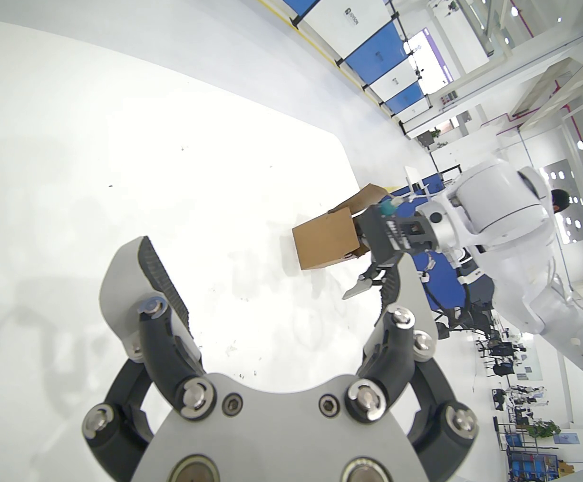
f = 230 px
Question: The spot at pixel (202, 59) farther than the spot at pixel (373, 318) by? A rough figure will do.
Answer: Approximately 0.9 meters.

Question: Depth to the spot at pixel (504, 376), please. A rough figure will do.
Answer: Close to 5.8 meters.

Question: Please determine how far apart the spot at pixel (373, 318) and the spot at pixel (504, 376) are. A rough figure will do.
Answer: Approximately 8.3 meters.

